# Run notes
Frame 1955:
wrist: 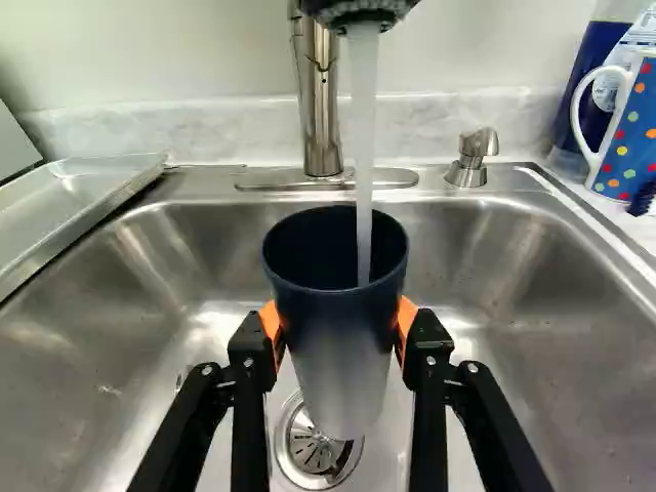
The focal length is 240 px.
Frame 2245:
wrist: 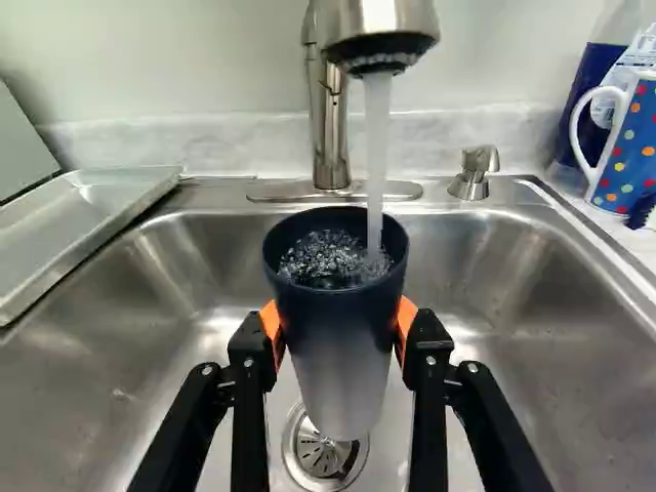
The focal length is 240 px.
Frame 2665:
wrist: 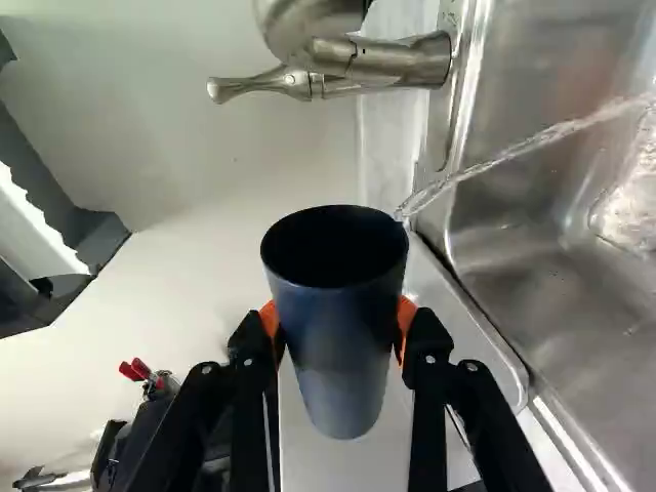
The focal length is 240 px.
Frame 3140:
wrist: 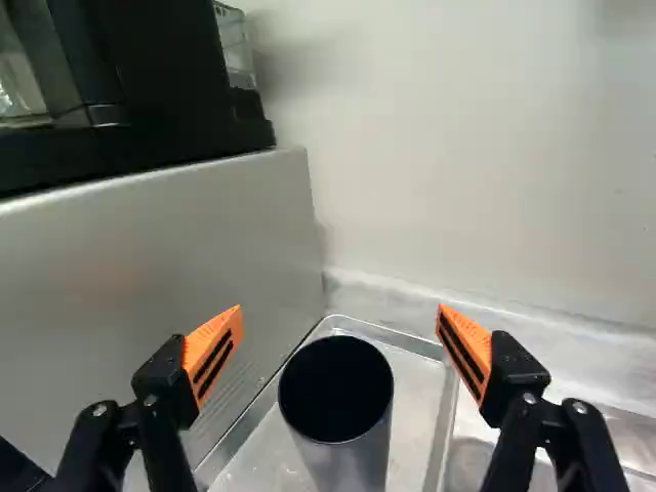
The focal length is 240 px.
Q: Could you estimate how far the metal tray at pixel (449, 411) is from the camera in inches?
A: 12.0
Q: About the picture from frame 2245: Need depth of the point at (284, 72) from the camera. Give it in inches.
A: 14.5
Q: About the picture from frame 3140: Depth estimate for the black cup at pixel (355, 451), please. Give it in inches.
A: 6.2
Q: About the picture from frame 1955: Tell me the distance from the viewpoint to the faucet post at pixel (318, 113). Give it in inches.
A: 10.4
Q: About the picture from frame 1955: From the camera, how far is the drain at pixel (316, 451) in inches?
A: 11.8
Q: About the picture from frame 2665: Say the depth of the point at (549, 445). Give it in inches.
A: 9.9
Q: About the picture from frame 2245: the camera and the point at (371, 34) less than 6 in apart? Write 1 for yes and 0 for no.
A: 1
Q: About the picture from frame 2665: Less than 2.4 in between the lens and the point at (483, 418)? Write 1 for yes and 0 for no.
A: 0
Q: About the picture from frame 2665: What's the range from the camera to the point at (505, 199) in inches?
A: 13.8
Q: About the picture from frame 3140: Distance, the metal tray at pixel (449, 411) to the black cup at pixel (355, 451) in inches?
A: 8.2
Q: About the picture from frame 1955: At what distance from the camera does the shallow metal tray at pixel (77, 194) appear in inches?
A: 15.8
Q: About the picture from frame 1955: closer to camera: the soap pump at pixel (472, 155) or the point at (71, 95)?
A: soap pump at pixel (472, 155)
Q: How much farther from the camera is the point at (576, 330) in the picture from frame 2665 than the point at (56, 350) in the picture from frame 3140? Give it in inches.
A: 5.2
